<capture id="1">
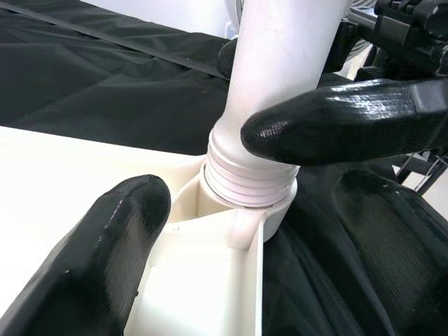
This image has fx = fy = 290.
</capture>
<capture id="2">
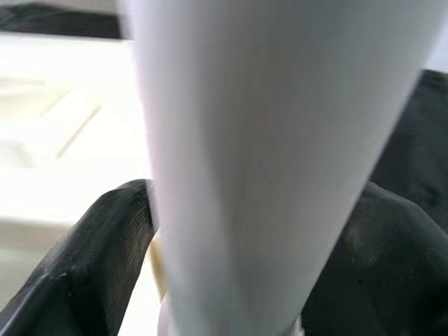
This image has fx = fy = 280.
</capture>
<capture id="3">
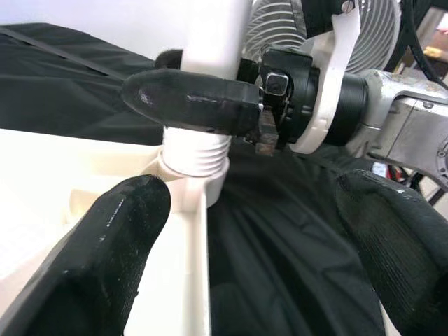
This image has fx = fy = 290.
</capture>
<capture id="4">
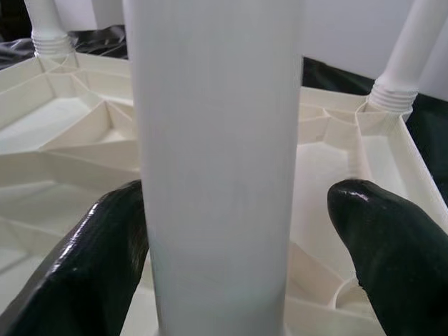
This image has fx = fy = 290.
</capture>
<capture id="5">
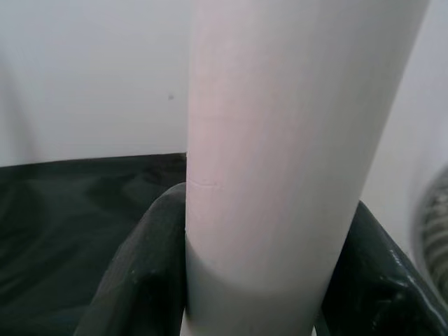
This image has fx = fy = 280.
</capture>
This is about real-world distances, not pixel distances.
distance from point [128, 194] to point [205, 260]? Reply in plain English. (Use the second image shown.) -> Going straight from point [128, 194] to point [205, 260] covers 2.6 centimeters.
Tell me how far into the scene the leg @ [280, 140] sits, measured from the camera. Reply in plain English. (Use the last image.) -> Measured from the camera, the leg @ [280, 140] is 5.1 centimeters away.
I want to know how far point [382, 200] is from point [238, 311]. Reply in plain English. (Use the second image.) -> In the real scene, point [382, 200] and point [238, 311] are separated by 4.4 centimeters, point to point.
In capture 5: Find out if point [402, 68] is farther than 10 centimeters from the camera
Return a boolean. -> false
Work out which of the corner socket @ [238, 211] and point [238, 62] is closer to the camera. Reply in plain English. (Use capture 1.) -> Of the two, the corner socket @ [238, 211] and point [238, 62], the one nearest the camera is point [238, 62].
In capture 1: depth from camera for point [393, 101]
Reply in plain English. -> Point [393, 101] appears at a camera distance of 8.3 centimeters.
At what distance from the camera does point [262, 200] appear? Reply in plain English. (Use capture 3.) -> Measured from the camera, point [262, 200] is 28.2 centimeters away.
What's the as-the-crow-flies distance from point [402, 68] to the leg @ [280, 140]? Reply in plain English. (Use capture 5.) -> Point [402, 68] and the leg @ [280, 140] sit about 3.0 centimeters from each other.
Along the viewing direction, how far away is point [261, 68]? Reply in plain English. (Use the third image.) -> The camera is separated from point [261, 68] by 15.2 centimeters.
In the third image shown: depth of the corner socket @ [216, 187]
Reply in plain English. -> Seen from the camera, the corner socket @ [216, 187] lies at a depth of 23.9 centimeters.
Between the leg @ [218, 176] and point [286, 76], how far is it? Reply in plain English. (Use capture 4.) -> The direct distance between point [286, 76] and the leg @ [218, 176] works out to 2.5 centimeters.
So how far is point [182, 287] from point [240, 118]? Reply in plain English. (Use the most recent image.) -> Between point [182, 287] and point [240, 118], the distance is 4.0 centimeters.
